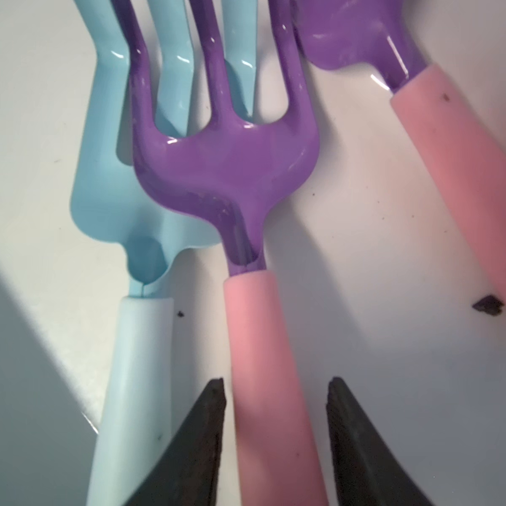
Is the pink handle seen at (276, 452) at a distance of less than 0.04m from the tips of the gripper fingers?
Yes.
